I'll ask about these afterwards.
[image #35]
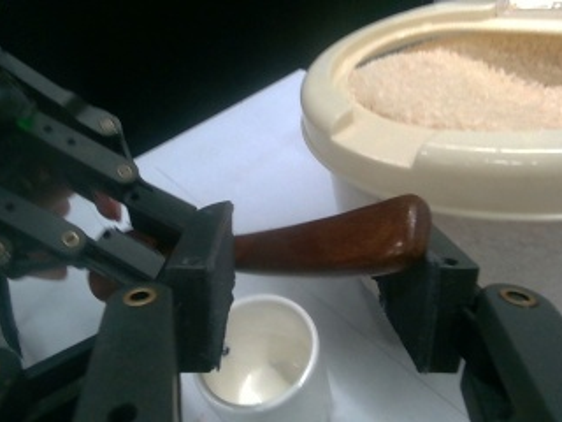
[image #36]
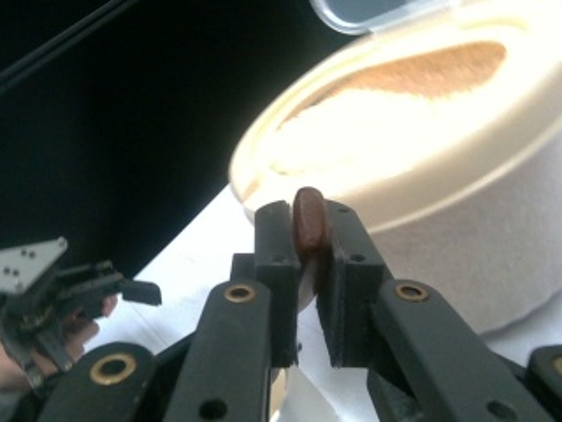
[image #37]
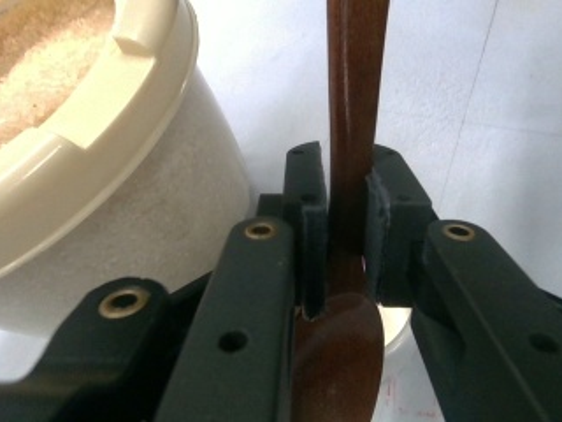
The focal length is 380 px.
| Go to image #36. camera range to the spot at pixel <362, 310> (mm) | 79 |
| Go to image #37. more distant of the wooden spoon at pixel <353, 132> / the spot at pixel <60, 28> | spot at pixel <60, 28> |
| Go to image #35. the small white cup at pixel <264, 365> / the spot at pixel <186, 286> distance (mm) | 190 |
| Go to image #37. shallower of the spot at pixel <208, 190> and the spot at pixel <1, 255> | spot at pixel <1, 255> |
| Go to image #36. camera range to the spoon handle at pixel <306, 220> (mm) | 94 |
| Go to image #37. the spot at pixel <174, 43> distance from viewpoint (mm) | 149 |
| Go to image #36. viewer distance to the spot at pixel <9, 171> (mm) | 977 |
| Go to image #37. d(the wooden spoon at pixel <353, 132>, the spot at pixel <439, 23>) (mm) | 302 |
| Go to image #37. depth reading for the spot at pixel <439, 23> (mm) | 322 |
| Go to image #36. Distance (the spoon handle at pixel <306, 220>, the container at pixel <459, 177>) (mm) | 82 |
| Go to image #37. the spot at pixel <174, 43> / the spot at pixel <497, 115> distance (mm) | 222 |
